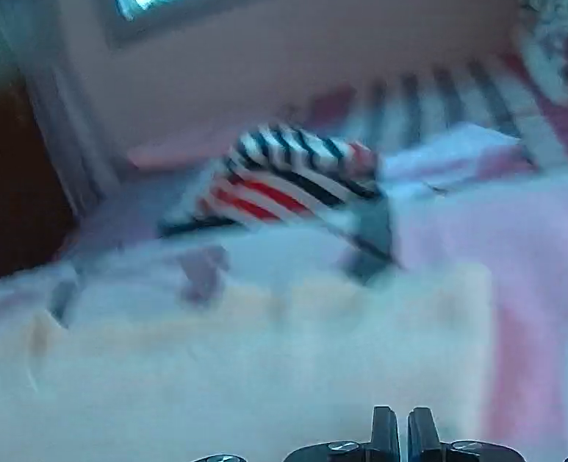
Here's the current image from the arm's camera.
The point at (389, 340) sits 21.8 centimeters from the camera.
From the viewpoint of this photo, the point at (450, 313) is 21.7 centimeters away.
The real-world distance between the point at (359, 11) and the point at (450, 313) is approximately 162.1 centimeters.
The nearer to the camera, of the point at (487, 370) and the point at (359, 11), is the point at (487, 370).
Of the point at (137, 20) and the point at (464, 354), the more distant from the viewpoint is the point at (137, 20).
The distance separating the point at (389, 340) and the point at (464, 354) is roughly 3.4 centimeters.
